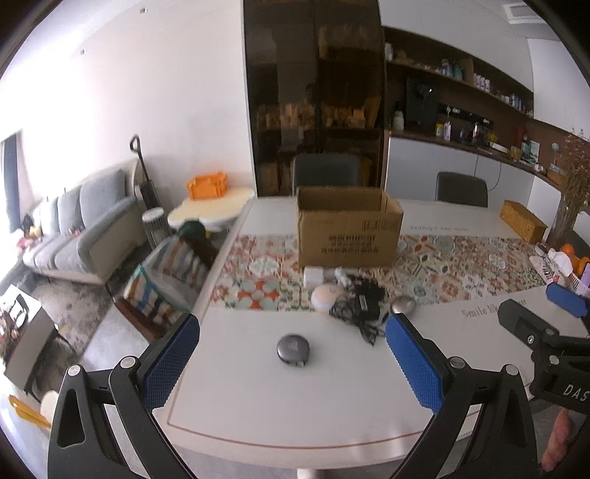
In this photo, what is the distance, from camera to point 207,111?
1466mm

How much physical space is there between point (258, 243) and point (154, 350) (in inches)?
22.80

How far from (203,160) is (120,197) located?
892mm

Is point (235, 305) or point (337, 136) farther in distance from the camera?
point (337, 136)

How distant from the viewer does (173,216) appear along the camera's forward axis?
143.6cm

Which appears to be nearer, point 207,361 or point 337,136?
point 207,361

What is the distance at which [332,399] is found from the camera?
283 millimetres

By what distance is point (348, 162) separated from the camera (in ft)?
3.713

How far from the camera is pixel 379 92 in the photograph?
3.503 ft

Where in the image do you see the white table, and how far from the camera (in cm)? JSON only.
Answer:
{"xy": [295, 413], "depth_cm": 26.9}

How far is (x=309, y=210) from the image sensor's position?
59.8cm

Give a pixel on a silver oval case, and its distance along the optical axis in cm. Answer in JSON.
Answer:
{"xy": [403, 305], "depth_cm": 39.2}

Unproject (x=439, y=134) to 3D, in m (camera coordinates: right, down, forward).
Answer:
(1.112, -0.879, 1.288)

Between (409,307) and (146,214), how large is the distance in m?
1.710

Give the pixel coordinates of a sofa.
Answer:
(74, 228)

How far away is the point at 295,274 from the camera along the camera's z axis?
20.73 inches

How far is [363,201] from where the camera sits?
57.3cm

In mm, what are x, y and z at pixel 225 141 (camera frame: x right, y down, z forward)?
(-541, -875, 1608)

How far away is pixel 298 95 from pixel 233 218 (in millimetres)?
880

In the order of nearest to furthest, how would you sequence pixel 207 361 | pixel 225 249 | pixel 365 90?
pixel 207 361 → pixel 225 249 → pixel 365 90

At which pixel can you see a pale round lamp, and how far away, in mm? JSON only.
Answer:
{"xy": [325, 299], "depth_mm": 419}

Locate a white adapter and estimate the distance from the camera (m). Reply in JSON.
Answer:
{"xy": [313, 276], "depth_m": 0.477}

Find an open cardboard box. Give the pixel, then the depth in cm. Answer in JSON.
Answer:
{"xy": [349, 228], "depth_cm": 46.5}
